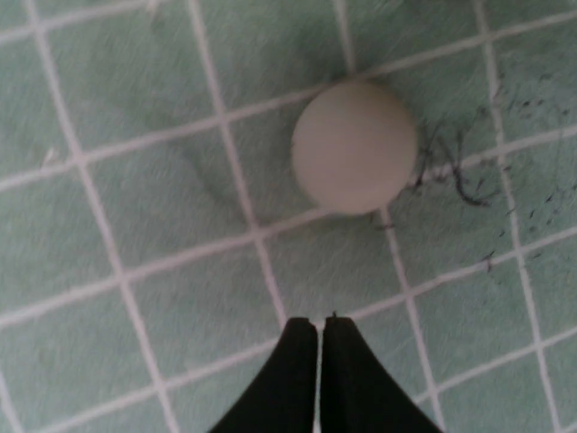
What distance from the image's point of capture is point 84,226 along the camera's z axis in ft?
0.598

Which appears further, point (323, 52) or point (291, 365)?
point (323, 52)

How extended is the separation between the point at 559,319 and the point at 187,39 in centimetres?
17.6

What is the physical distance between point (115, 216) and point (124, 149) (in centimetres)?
2.3

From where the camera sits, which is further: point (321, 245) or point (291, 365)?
point (321, 245)

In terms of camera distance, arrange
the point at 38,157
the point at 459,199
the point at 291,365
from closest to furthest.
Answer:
the point at 291,365 → the point at 38,157 → the point at 459,199

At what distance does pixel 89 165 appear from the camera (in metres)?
0.180

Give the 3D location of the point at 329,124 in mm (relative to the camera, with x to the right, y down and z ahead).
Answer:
(14, -32, 187)

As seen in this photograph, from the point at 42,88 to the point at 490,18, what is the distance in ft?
0.501

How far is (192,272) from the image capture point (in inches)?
7.45

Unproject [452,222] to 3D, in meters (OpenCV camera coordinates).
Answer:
(0.061, 0.002, 0.201)

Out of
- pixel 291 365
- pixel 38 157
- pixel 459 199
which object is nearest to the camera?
pixel 291 365

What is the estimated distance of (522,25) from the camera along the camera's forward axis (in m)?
0.194

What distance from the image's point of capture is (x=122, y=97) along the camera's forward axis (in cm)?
17.9

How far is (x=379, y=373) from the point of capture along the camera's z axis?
89mm

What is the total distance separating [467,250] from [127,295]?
4.91 inches

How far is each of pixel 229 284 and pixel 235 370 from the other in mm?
32

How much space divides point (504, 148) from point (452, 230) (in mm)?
36

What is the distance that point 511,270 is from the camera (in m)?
0.207

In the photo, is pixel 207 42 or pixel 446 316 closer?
pixel 207 42

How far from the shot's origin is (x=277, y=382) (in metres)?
0.086

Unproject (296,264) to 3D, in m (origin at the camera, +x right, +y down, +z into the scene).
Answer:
(0.003, 0.017, 0.194)

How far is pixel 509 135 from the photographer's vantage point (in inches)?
7.84
